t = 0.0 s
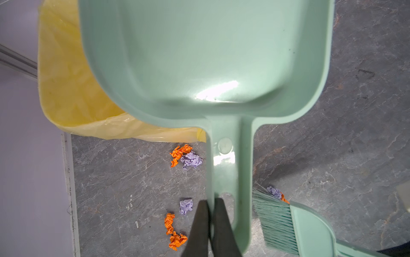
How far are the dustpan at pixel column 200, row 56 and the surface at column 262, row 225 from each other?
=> 29.9 centimetres
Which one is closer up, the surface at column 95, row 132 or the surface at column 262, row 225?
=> the surface at column 95, row 132
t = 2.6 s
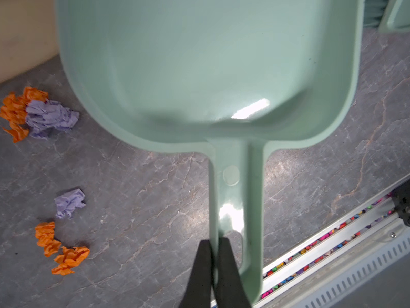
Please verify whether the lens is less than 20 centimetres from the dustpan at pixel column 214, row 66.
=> yes
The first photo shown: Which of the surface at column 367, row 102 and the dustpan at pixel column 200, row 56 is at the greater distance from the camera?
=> the surface at column 367, row 102
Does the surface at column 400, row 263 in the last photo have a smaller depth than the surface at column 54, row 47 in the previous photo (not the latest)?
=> no
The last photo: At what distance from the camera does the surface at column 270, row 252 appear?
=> 28.9 centimetres
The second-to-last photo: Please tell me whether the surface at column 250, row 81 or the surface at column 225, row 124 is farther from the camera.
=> the surface at column 250, row 81
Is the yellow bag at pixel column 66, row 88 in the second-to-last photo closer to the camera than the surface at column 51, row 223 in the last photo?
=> yes
